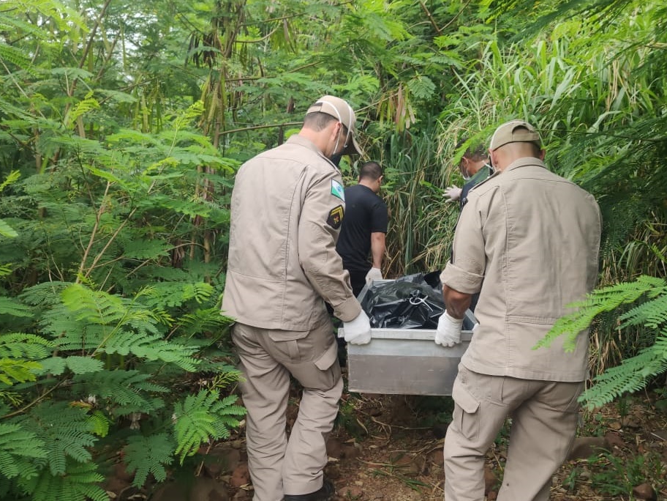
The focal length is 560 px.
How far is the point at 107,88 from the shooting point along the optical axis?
11.2 ft

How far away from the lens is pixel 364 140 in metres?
6.24

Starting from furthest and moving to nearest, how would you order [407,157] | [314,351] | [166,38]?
1. [407,157]
2. [166,38]
3. [314,351]

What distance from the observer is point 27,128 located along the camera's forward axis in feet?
9.54

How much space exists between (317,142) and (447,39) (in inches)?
102

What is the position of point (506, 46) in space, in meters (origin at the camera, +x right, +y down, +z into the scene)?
(1.93, -2.27, 6.16)

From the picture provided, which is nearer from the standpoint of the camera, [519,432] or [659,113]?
[519,432]

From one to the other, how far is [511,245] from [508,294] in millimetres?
206

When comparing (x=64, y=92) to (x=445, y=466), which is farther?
(x=64, y=92)

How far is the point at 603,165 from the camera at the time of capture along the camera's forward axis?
10.1ft

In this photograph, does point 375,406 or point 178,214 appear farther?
point 375,406

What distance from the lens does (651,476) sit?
3445mm

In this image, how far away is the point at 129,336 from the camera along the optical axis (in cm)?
201

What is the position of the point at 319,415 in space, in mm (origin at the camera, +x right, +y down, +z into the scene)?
(-71, 875, 2949)

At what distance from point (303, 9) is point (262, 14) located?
0.41 m

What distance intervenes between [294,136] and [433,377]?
142 centimetres

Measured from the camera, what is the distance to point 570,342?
4.70ft

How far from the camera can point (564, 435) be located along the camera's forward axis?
2401 mm

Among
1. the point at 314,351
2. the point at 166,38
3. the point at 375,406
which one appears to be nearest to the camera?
the point at 314,351

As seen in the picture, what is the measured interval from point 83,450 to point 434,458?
2383mm

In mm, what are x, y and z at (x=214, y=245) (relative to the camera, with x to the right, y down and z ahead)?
(-801, -32, 3762)

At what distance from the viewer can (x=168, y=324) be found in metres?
2.30

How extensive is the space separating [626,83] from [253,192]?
3.11 m
